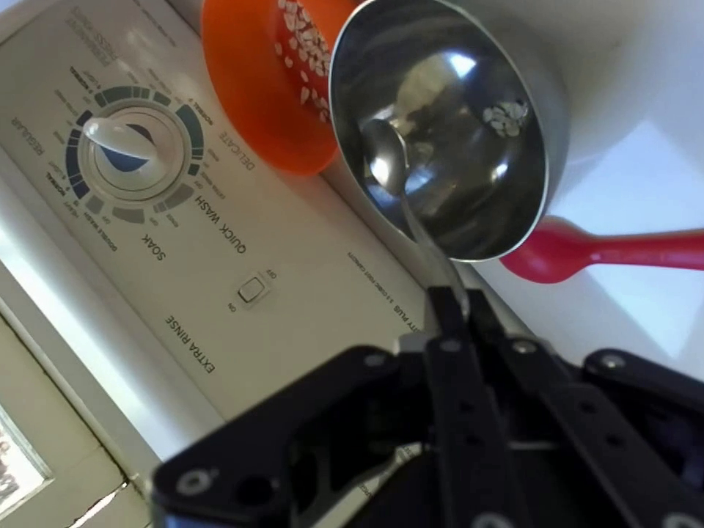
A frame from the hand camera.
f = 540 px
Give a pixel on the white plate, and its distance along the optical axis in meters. no white plate in this image
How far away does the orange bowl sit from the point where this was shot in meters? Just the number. 0.352
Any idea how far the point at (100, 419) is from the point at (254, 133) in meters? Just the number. 0.312
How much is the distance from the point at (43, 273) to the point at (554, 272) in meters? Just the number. 0.301
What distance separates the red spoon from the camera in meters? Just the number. 0.234
